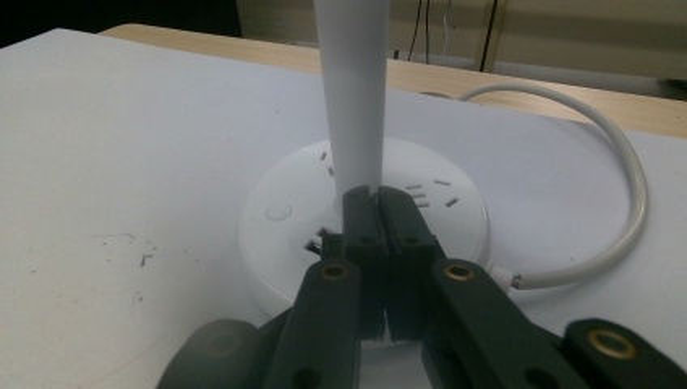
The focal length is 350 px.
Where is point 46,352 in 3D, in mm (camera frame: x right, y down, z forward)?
(-129, 69, 153)

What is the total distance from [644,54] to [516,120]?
1.249 meters

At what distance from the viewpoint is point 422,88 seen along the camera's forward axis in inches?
13.41

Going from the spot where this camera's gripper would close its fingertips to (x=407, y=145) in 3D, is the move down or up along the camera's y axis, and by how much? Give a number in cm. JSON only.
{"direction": "up", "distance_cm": 3.4}

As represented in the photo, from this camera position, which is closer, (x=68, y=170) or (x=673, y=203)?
(x=673, y=203)

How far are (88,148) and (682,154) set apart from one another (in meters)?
0.414

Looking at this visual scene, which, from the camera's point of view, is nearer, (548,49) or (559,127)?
(559,127)

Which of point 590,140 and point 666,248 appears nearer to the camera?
point 666,248

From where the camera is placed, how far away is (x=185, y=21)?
1.070m

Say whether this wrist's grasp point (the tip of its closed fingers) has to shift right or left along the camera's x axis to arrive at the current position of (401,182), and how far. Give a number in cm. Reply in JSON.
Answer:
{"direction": "right", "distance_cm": 2.0}

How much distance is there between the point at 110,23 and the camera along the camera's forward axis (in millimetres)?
891

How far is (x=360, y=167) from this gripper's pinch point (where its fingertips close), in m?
0.032

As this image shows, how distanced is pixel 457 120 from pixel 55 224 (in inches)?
10.83

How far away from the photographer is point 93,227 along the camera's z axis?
0.207m

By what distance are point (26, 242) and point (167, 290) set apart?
10.4 centimetres

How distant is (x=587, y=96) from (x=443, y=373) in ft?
1.117

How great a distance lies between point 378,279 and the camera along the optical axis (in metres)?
0.081

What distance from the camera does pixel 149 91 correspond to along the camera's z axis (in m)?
0.336

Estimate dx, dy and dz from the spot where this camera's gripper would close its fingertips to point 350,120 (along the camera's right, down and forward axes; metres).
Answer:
(-0.006, -0.032, 0.012)

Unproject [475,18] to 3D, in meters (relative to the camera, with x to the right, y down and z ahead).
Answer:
(0.459, -0.607, 1.211)

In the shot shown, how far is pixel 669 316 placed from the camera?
14.7 centimetres

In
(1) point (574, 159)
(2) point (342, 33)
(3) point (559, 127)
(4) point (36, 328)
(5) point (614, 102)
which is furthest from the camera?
(5) point (614, 102)

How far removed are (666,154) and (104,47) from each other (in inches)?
22.29

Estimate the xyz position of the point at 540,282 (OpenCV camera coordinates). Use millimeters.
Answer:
(81, 37, 144)

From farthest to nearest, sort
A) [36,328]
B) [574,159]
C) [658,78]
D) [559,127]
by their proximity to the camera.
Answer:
[658,78]
[559,127]
[574,159]
[36,328]

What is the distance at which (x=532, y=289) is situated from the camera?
146 mm

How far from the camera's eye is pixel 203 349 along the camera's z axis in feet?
0.185
